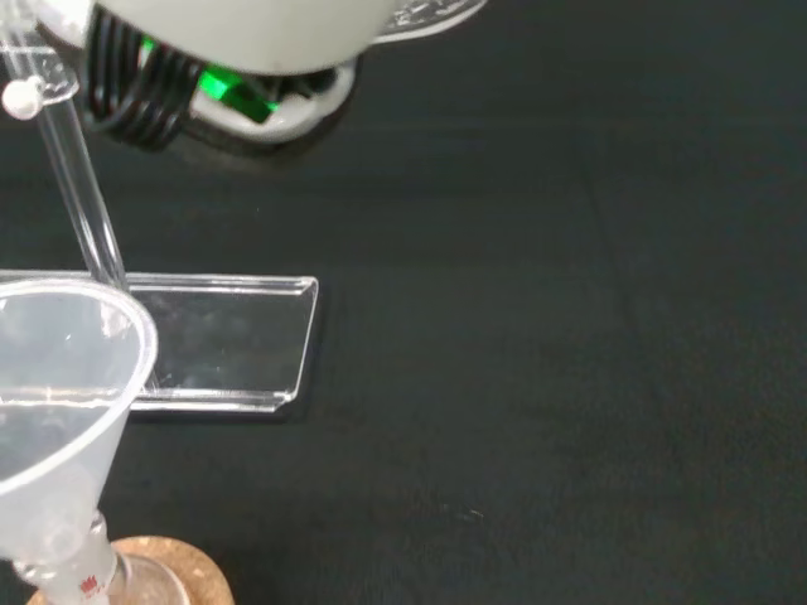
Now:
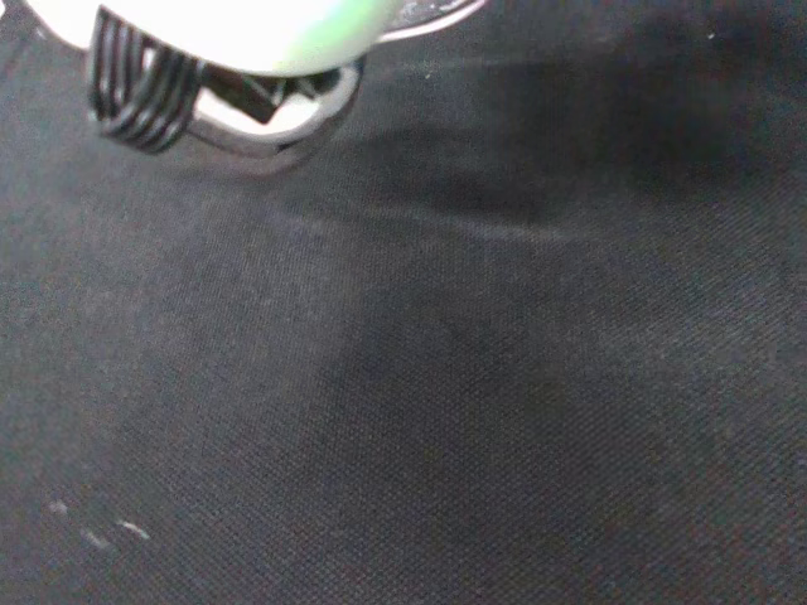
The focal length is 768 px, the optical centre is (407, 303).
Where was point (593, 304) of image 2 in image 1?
[625, 444]
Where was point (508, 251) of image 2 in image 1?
[591, 423]
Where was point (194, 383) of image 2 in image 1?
[481, 459]
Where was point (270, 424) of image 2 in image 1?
[516, 475]
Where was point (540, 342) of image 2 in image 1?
[609, 455]
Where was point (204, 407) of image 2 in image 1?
[488, 468]
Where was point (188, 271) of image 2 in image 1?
[462, 417]
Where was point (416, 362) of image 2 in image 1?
[566, 458]
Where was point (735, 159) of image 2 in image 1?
[665, 400]
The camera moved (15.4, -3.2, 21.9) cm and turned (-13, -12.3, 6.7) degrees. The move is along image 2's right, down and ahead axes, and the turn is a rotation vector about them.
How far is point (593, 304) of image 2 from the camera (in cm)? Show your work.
Same point in image 1: (625, 444)
Lens distortion: small
With the camera's turn undone = (625, 444) rotated by (13, 12.3, -6.7) degrees = (820, 234)
Parallax in x = 820 - 593 = 227 px
Pixels from centre = 820 - 407 = 413 px
Depth = (focal length * move right - pixels from centre * move ahead) / parallax = (768 * 15.4 - 413 * 21.9) / 227 = (11827.2 - 9044.7) / 227 = 2782.5 / 227 = 12.3 cm
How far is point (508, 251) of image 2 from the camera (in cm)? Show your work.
Same point in image 1: (591, 423)
Lens distortion: small
With the camera's turn undone = (591, 423) rotated by (13, 12.3, -6.7) degrees = (780, 216)
Parallax in x = 780 - 508 = 272 px
Pixels from centre = 780 - 407 = 373 px
Depth = (focal length * move right - pixels from centre * move ahead) / parallax = (768 * 15.4 - 373 * 21.9) / 272 = (11827.2 - 8168.7) / 272 = 3658.5 / 272 = 13.5 cm
